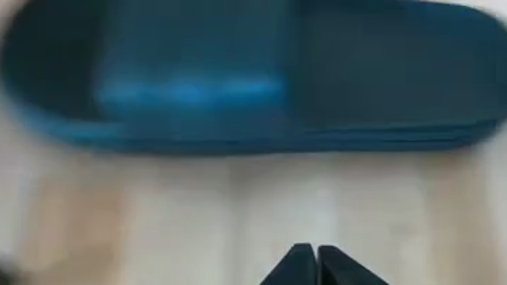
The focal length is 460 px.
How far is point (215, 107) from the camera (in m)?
0.163
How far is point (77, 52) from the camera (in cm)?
18.9
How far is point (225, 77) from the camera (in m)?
0.159
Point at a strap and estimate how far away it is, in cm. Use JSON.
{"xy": [191, 82], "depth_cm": 16.0}
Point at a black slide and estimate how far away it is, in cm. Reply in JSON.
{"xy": [184, 52], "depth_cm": 16.3}
